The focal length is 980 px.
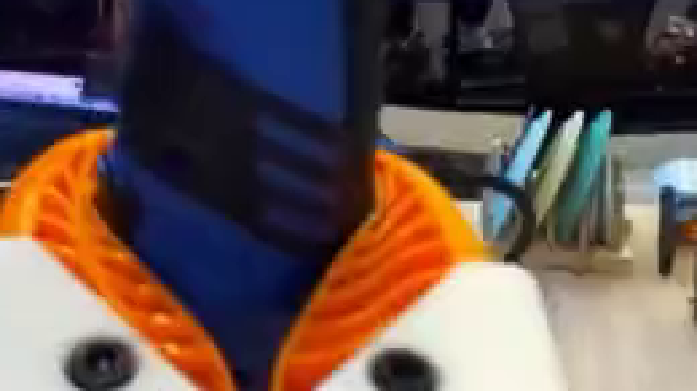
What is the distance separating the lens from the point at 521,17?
2757 mm

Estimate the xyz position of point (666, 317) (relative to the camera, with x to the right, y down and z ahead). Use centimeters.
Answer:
(23.1, 8.8, 76.3)

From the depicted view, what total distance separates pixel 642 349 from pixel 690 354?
1.22 inches

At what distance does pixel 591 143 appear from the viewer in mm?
795

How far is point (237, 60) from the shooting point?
6.33 inches

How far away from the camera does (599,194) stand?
80.2 cm

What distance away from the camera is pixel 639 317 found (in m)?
0.763

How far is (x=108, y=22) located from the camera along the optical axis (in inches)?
41.81

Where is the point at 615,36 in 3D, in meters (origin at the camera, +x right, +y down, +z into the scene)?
(0.724, -0.441, 2.758)

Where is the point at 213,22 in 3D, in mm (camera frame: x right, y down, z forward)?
(-22, -29, 159)

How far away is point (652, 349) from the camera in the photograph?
0.730 m

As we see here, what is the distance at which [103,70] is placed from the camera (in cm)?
106.4

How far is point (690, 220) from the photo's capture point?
838 millimetres
